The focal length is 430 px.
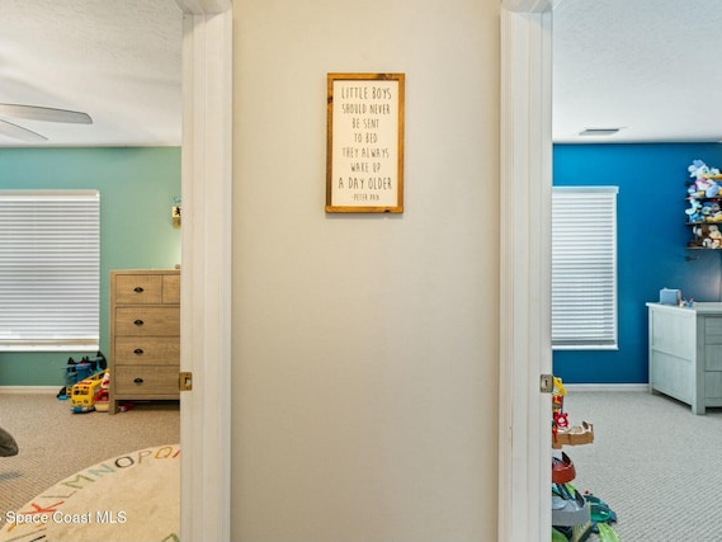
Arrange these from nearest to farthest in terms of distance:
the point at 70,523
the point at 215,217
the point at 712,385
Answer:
1. the point at 215,217
2. the point at 70,523
3. the point at 712,385

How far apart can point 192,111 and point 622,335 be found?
4.51 metres

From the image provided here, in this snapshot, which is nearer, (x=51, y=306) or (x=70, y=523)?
(x=70, y=523)

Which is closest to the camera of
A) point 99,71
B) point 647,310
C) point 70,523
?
point 70,523

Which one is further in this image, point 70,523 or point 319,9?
point 70,523

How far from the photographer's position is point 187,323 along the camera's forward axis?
115cm

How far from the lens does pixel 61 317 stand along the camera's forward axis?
14.1 ft

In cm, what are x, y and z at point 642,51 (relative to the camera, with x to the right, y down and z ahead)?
(160, -125, 246)

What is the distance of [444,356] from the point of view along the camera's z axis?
1.22 metres

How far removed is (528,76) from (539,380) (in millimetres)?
813

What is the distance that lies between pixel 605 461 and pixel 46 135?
201 inches

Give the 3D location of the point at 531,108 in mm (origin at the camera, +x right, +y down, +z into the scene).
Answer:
(456, -435, 1159)

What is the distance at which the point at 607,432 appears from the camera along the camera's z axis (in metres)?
3.25

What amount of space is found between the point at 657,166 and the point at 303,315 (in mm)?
4451

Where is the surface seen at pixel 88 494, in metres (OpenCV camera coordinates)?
(-1.47, 1.21, 2.33)

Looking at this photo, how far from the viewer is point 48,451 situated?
115 inches

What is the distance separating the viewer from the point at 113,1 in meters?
1.94

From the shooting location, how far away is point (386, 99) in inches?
47.6

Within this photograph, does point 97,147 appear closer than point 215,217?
No

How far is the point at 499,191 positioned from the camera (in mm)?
1212

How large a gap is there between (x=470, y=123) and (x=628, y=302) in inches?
155

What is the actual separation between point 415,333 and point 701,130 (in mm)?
4136

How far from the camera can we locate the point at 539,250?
1159 millimetres
